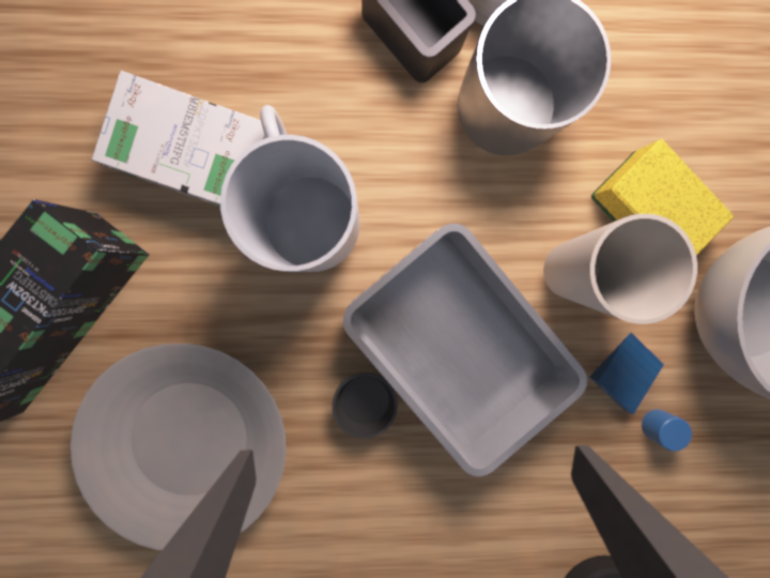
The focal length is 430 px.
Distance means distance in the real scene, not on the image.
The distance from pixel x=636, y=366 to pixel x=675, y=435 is 64 mm.
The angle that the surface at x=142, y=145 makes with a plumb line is 90 deg.
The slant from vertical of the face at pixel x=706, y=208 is 90 deg.
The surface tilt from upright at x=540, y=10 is 1 deg.
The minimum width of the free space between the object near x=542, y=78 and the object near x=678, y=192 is 65 mm.
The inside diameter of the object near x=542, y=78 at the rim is 91 mm.
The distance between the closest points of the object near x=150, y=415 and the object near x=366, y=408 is 43 mm.
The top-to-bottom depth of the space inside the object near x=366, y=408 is 16 mm.
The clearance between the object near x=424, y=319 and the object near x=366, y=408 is 4 mm.
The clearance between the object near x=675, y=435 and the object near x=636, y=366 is 19 mm.
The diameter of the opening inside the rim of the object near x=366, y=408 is 52 mm.
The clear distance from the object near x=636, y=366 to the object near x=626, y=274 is 55 mm.
